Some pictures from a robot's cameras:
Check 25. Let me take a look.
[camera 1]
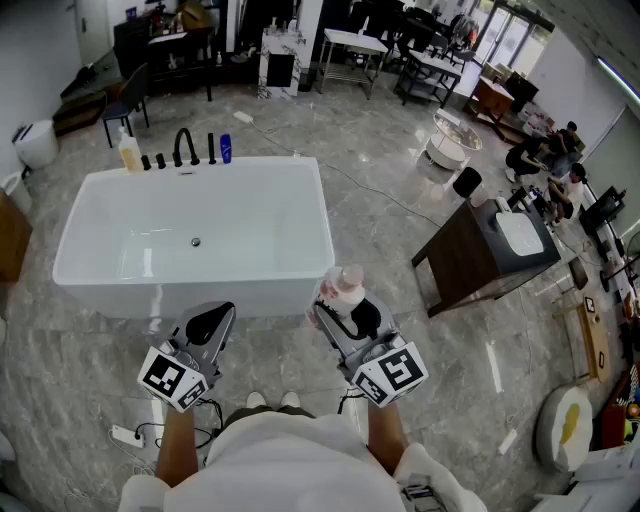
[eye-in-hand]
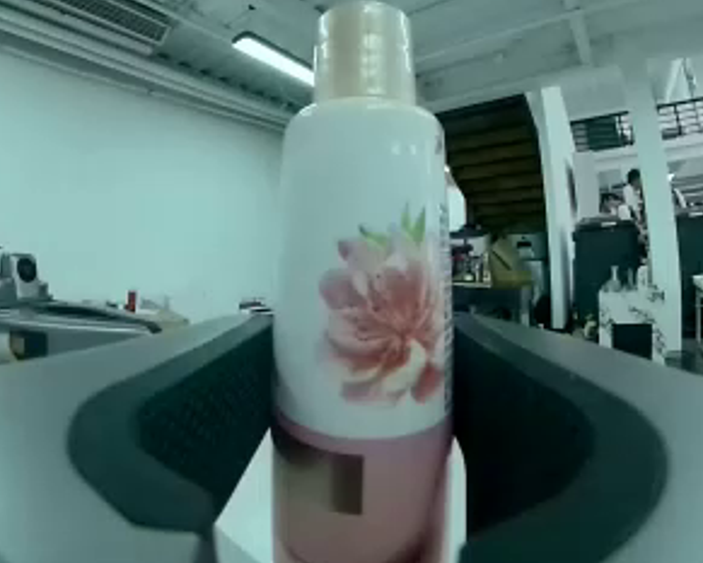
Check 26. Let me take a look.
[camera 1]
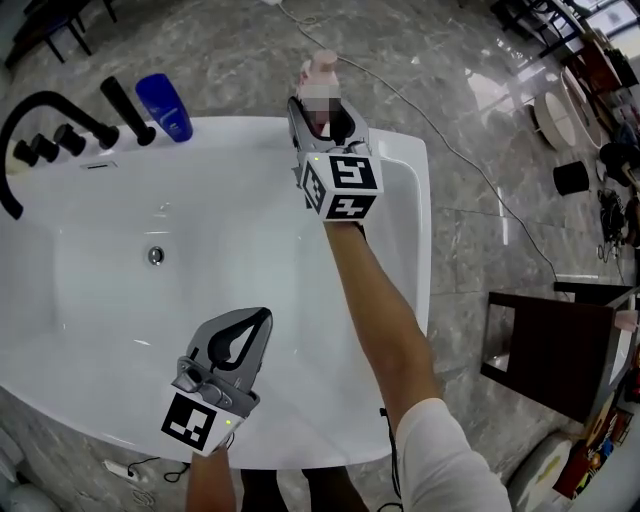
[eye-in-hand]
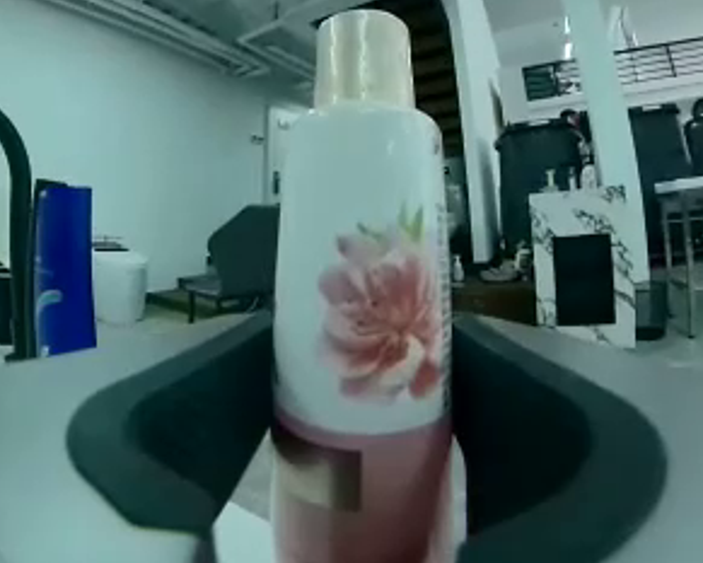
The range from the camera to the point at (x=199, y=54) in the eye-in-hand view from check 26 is 11 feet.
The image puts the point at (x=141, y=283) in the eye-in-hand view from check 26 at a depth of 9 feet.
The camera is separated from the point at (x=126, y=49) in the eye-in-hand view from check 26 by 9 feet.
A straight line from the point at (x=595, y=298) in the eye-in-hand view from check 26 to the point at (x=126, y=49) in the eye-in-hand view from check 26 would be 13 feet long.
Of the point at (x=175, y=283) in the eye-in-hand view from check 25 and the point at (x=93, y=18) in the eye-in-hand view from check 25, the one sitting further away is the point at (x=175, y=283) in the eye-in-hand view from check 25.
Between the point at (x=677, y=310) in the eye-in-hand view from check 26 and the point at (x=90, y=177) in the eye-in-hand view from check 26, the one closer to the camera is the point at (x=677, y=310) in the eye-in-hand view from check 26.
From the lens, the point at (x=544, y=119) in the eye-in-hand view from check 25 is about 10 feet away.
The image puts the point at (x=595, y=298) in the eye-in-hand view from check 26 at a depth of 5 feet.
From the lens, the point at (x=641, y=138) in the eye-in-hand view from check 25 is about 8 feet away.
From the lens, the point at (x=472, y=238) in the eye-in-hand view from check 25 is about 14 feet away.
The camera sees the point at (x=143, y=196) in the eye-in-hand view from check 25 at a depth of 10 feet.
